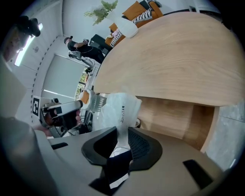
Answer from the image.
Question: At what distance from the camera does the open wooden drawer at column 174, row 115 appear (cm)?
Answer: around 15.4 centimeters

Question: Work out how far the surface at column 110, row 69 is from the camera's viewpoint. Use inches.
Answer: around 13.7 inches

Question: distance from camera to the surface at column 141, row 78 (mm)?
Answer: around 152 millimeters

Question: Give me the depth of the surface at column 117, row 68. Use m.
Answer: around 0.275 meters

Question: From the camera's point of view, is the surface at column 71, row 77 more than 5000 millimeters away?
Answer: no

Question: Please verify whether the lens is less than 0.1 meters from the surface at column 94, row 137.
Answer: yes

